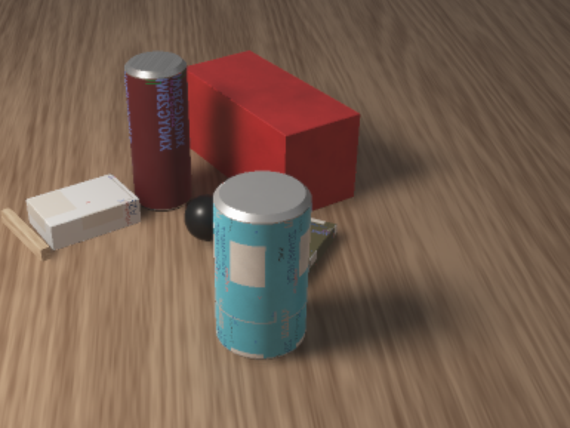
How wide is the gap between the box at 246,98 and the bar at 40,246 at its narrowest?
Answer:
19.7 centimetres.
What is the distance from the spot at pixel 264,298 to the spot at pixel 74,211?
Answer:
23.6 centimetres.
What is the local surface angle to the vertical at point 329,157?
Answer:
0°.
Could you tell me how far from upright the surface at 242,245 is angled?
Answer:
0°.
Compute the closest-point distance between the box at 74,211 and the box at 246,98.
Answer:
10.7 centimetres.
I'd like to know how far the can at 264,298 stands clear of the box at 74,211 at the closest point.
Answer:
15.7 centimetres.
